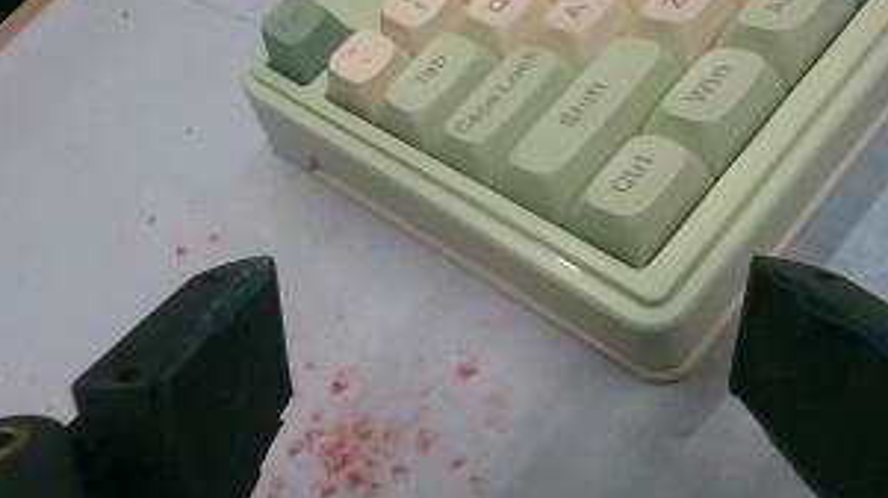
the Ctrl key at (635,201) width, estimated	0.022m
distance camera to the Ctrl key at (635,201)	0.111m
